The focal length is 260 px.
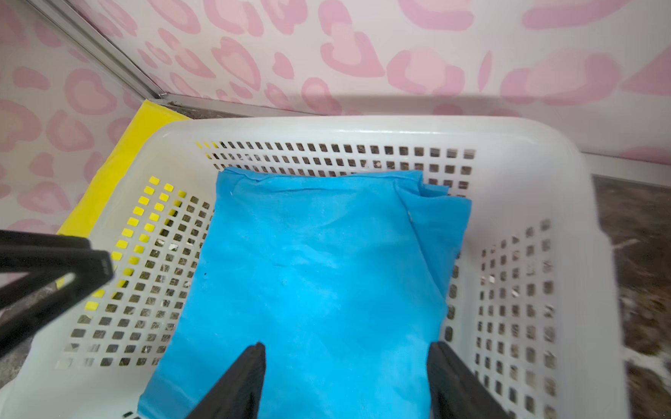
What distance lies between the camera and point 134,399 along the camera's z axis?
0.749 ft

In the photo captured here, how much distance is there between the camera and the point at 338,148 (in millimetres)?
202

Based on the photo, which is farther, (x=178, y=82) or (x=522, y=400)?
(x=178, y=82)

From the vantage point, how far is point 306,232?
0.21 m

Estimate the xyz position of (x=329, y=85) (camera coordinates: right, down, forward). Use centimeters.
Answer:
(-0.6, -14.0, 31.3)

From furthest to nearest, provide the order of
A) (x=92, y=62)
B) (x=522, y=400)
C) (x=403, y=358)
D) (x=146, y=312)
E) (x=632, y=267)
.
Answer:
(x=92, y=62) > (x=146, y=312) > (x=632, y=267) > (x=403, y=358) > (x=522, y=400)

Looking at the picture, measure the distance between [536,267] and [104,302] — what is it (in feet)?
1.08

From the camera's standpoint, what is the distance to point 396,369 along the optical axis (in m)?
0.16

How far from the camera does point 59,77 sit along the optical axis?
43.4 cm

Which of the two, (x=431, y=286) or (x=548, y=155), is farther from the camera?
(x=431, y=286)

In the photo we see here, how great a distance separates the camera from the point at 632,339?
0.559 ft

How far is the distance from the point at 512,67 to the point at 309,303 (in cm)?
24.4

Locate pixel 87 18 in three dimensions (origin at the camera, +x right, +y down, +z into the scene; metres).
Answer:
(-0.398, -0.286, 0.423)

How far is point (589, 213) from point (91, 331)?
0.36m

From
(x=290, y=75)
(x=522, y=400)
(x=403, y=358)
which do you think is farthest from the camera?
(x=290, y=75)

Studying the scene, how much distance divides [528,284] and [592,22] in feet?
0.55

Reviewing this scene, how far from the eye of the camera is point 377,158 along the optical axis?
196mm

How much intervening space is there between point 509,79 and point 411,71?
8.4cm

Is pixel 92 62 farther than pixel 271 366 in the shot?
Yes

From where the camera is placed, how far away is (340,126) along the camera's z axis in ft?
0.62

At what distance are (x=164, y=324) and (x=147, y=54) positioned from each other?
1.368 ft

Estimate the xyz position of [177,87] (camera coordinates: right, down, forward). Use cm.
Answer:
(-29.9, -21.5, 49.5)

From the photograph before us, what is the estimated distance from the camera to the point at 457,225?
0.591ft
